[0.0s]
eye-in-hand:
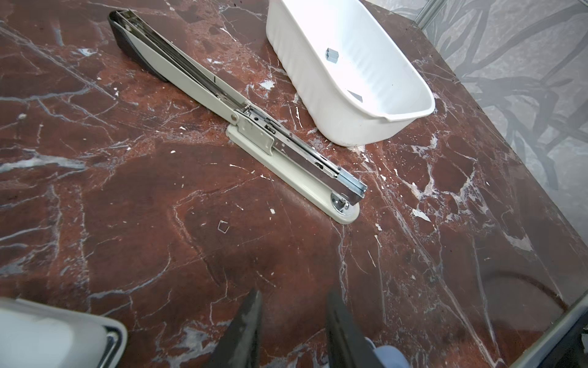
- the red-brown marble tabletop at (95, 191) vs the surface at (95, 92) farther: The surface at (95, 92)
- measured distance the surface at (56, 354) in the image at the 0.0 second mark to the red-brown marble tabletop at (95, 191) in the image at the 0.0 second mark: 9.7cm
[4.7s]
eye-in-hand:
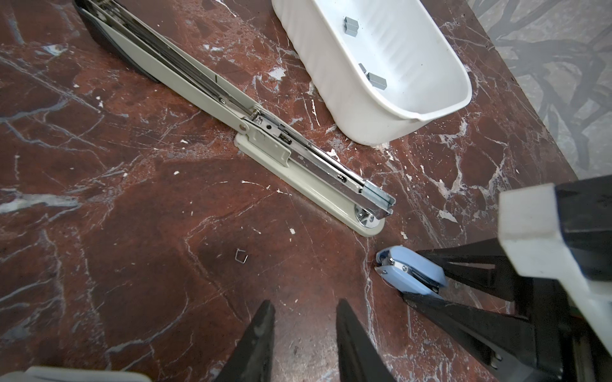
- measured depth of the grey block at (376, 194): 17.7cm
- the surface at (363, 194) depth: 17.4cm
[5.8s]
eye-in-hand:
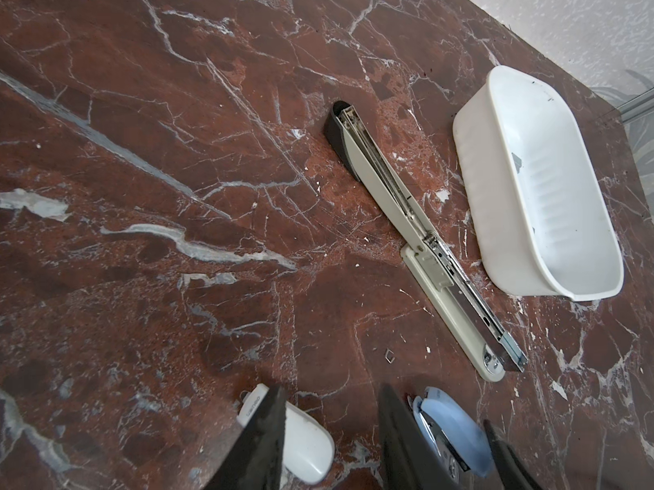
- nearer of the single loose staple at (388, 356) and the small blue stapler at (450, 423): The small blue stapler
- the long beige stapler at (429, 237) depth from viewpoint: 25.1cm
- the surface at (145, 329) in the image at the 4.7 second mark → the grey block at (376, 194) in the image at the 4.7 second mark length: 17.7cm
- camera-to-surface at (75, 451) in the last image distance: 14.7cm
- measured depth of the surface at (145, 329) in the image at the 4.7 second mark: 12.6cm
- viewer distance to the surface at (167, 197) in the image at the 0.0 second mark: 15.9cm
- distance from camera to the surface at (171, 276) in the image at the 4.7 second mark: 13.9cm
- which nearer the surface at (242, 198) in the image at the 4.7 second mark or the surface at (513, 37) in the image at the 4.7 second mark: The surface at (242, 198) in the image at the 4.7 second mark
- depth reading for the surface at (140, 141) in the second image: 16.0cm
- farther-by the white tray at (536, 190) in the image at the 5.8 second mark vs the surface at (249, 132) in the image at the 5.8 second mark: 14.1cm
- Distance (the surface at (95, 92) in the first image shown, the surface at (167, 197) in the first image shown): 11.1cm
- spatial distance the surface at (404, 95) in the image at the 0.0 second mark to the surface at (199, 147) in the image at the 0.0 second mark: 27.7cm
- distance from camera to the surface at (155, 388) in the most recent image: 16.6cm
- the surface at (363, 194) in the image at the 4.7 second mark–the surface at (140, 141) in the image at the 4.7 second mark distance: 17.4cm
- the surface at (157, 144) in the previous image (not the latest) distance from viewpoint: 16.3cm
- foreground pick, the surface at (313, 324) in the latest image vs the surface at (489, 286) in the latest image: The surface at (313, 324) in the latest image
